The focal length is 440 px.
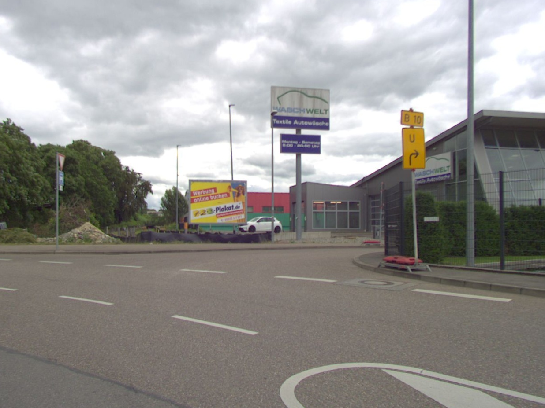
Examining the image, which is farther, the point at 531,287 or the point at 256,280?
the point at 256,280

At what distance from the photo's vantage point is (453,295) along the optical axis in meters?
7.57

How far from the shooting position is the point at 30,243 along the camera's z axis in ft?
75.7

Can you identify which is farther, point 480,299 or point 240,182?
point 240,182

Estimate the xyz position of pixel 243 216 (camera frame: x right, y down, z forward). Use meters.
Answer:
(-1.93, 0.79, 28.59)

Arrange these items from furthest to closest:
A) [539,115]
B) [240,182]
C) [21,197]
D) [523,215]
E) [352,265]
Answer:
[21,197] → [539,115] → [240,182] → [523,215] → [352,265]

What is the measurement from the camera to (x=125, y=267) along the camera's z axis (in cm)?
1247

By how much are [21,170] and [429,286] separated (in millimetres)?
59204

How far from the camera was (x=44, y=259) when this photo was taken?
15489mm

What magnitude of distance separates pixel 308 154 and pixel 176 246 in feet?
35.5

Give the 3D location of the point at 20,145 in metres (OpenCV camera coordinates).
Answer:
(-33.67, -7.71, 55.61)

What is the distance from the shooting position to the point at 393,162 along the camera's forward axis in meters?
46.0

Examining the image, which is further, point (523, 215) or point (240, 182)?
point (240, 182)

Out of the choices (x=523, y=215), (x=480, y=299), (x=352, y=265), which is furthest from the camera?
(x=523, y=215)

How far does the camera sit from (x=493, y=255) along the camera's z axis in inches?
634

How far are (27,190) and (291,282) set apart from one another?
185 feet

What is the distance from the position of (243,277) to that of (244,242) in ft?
54.4

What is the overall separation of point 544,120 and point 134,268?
36.2 metres

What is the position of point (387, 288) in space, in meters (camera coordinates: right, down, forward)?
(2.07, 1.51, 8.25)

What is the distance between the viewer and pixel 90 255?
18.1m

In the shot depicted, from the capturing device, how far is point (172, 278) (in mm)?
10125

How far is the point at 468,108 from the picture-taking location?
36.9ft

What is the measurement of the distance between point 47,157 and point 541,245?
7244 centimetres
